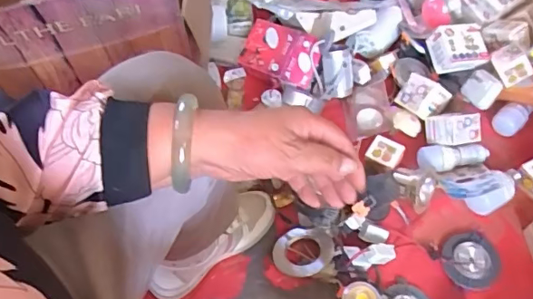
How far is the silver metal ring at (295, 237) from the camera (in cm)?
80.9
